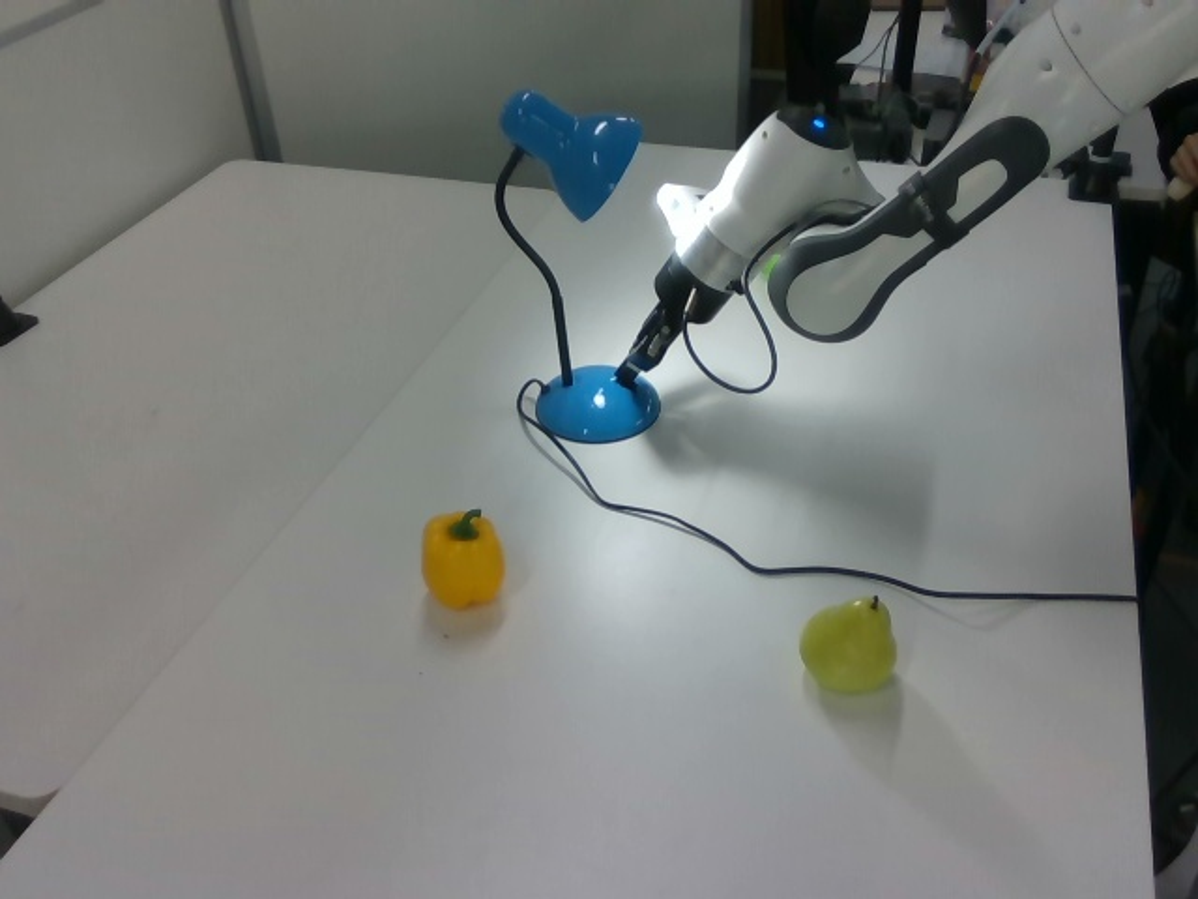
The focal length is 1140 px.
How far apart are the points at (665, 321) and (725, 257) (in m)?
0.103
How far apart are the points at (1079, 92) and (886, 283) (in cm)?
20.5
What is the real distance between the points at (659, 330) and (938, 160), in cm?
33.7
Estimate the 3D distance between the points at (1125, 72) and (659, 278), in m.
0.456
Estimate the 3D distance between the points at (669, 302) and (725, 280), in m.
0.068
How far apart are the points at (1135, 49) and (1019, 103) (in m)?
0.088
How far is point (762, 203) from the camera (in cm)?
103.7
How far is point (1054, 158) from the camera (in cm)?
91.4
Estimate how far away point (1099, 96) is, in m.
0.885
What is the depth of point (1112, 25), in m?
0.862
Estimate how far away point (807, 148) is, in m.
1.001
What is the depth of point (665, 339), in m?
1.164
